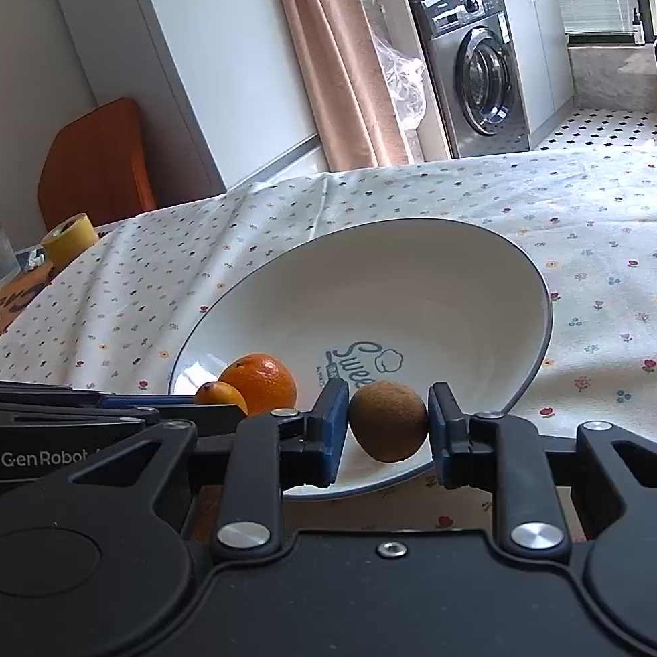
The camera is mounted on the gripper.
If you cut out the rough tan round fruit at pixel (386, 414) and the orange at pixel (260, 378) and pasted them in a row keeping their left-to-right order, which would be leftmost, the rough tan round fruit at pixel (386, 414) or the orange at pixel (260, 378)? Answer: the orange
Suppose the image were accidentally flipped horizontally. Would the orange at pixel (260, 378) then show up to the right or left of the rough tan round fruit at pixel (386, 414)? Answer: right
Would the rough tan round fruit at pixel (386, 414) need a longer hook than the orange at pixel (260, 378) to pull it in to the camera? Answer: no
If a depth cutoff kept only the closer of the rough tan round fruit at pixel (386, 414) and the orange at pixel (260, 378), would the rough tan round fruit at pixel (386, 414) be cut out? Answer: no
